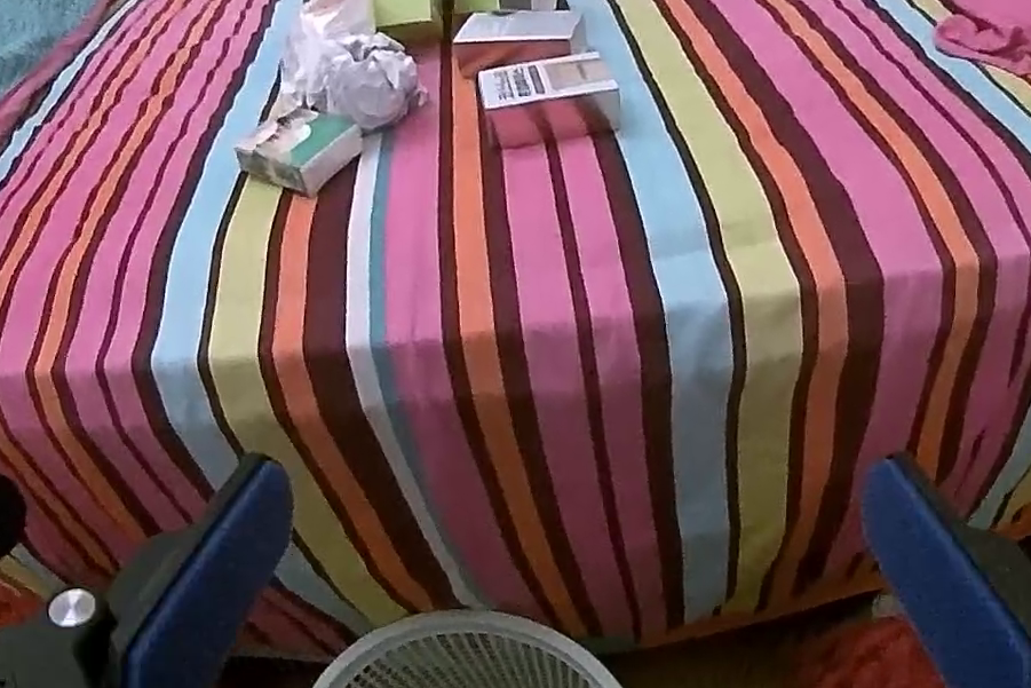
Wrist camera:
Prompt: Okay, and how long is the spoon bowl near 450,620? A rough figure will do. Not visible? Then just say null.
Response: null

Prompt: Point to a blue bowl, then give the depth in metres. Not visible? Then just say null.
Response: null

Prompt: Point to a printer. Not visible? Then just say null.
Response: null

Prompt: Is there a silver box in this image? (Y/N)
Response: Y

